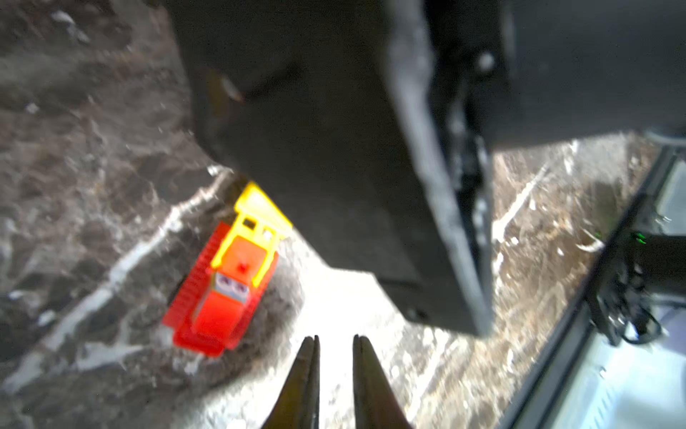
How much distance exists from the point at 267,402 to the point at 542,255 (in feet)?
0.819

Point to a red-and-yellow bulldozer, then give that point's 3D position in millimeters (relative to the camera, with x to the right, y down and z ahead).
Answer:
(226,282), at (-41, 26, 89)

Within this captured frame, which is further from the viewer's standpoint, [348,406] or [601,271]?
[601,271]

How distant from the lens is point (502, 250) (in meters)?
0.196

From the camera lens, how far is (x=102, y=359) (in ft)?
0.304

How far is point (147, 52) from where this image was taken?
103 millimetres

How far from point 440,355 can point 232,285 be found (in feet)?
0.485

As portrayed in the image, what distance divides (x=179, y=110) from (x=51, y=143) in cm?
4.4

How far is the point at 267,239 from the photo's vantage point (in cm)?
10.0

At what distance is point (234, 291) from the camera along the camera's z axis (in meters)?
0.089

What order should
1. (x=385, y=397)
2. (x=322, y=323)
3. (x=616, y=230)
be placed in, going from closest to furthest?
(x=385, y=397)
(x=322, y=323)
(x=616, y=230)

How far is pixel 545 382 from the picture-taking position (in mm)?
212

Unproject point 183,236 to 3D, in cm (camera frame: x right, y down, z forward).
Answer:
(-6.7, 1.1, 10.6)

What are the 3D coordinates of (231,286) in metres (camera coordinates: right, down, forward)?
(-0.039, 0.027, 0.089)

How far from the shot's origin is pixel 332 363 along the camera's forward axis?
0.431 ft

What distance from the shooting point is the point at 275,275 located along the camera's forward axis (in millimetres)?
121

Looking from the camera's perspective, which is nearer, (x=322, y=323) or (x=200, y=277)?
(x=200, y=277)

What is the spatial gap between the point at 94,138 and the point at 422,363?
0.203 m
